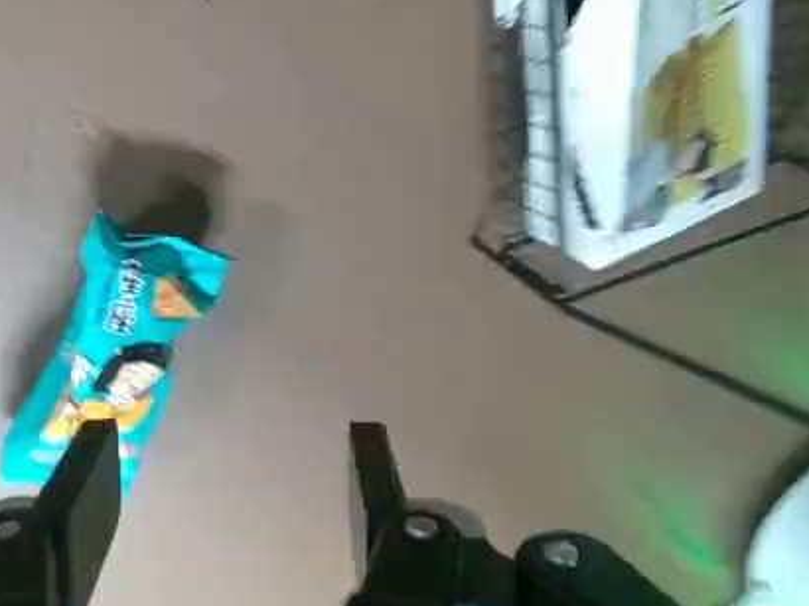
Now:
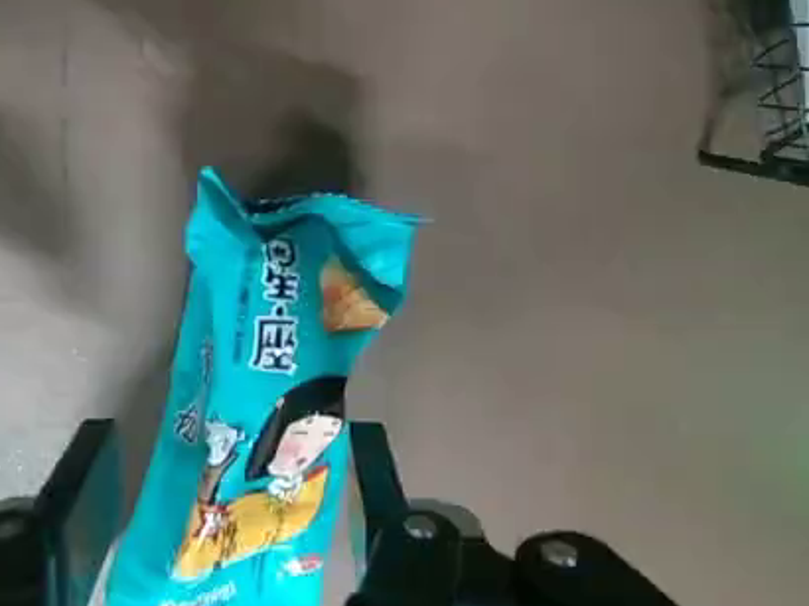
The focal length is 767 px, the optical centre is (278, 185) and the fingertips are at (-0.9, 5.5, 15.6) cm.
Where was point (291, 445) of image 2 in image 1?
[124, 377]
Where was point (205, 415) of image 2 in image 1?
[74, 350]
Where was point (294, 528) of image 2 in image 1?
[123, 425]
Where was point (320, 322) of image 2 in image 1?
[152, 310]
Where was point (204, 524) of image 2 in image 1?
[63, 410]
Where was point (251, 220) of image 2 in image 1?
[120, 244]
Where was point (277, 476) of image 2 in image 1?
[113, 393]
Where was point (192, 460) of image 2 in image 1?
[62, 374]
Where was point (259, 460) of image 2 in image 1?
[101, 381]
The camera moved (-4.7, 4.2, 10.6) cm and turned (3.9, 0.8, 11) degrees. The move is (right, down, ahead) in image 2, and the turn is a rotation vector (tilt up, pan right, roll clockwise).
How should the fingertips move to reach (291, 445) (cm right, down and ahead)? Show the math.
In image 1: (124, 377)
Lens distortion: small
Without the rotation = (124, 377) rotated by (-3.9, -0.8, -11) degrees = (155, 462)
Parallax in x = 155 - 291 = -136 px
Pixels from centre = 155 - 278 = -123 px
Depth = (focal length × move right - pixels from centre × move ahead) / parallax = (767 × (-4.7) - (-123) × 10.6) / (-136) = (-3604.9 - (-1303.8)) / (-136) = -2301.1 / (-136) = 16.9 cm
Right of the camera = (x - centre x) × depth / focal length = (291 - 278) × 16.9 / 767 = 0.3 cm
Down from the camera = (y - centre y) × depth / focal length = (445 - 185) × 16.9 / 767 = 5.7 cm
From the fingertips = (right, down, depth) - fingertips = (0.3, 5.7, 16.9) - (-0.9, 5.5, 15.6) = (1.2, 0.2, 1.3) cm
Between the fingers? maybe
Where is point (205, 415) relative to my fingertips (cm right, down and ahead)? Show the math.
In image 1: (74, 350)
Lens distortion: small
Without the rotation = (74, 350) rotated by (-3.9, -0.8, -11) degrees = (100, 444)
Parallax in x = 100 - 205 = -105 px
Pixels from centre = 100 - 278 = -178 px
Depth = (focal length × move right - pixels from centre × move ahead) / parallax = (767 × (-4.7) - (-178) × 10.6) / (-105) = (-3604.9 - (-1886.8)) / (-105) = -1718.1 / (-105) = 16.4 cm
Right of the camera = (x - centre x) × depth / focal length = (205 - 278) × 16.4 / 767 = -1.6 cm
Down from the camera = (y - centre y) × depth / focal length = (415 - 185) × 16.4 / 767 = 4.9 cm
From the fingertips = (right, down, depth) - fingertips = (-1.6, 4.9, 16.4) - (-0.9, 5.5, 15.6) = (-0.7, -0.6, 0.8) cm
Between the fingers? maybe
